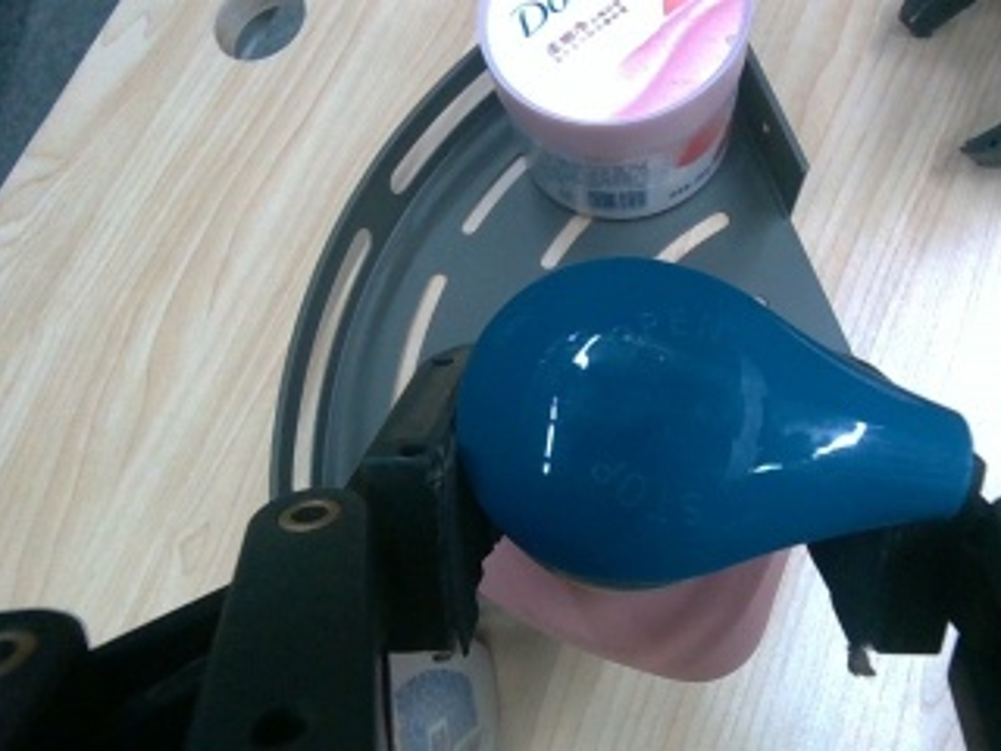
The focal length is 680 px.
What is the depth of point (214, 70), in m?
0.342
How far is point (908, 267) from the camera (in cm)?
27.1
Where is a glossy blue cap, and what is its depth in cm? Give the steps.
Location: (683, 445)
Edge pixels: (463, 462), (864, 366)
Apparent size = √((864 − 463)² + (462 − 366)²) = 412 px
Physical size ≈ 4.9 cm
Distance from the camera = focal length × physical size ÷ apparent size = 680 × 4.9 ÷ 412 = 8.1 cm
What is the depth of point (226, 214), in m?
0.320
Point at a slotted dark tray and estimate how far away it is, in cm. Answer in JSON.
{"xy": [452, 233], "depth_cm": 29.9}
